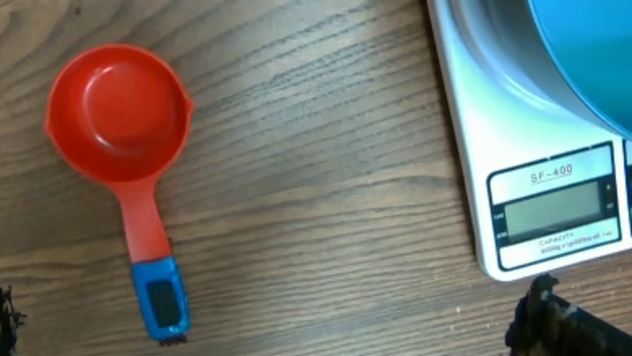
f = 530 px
Counting everything to the gripper's right as seen by the camera, is the blue handle at pixel [156, 273] one of the things counted? no
If the blue handle at pixel [156, 273] were removed, would the number of items to the right of the gripper, from the camera's view, go down? no
Does a leftward nudge carry the scale at pixel [579, 197] away from the centre or toward the centre of the image? toward the centre
